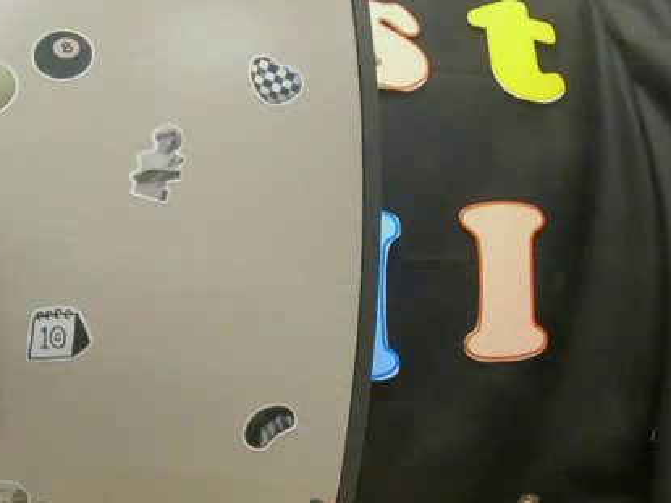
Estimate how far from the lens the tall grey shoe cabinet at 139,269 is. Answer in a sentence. The tall grey shoe cabinet at 139,269 is at a depth of 31.0 cm.
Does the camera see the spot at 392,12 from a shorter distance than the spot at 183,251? No
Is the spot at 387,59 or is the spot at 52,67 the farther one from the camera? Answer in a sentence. Seen from the camera, of the spot at 387,59 and the spot at 52,67 the further one is the spot at 387,59.
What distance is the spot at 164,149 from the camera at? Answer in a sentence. From where the picture was taken, the spot at 164,149 is about 32.1 cm away.
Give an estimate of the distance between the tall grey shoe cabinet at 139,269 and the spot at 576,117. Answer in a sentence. From the tall grey shoe cabinet at 139,269 to the spot at 576,117 it is 88.7 cm.
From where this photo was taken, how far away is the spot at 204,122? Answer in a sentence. Measured from the camera, the spot at 204,122 is 33.7 cm away.
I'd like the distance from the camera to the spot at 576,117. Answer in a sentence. Along the camera's viewing axis, the spot at 576,117 is 90.2 cm out.
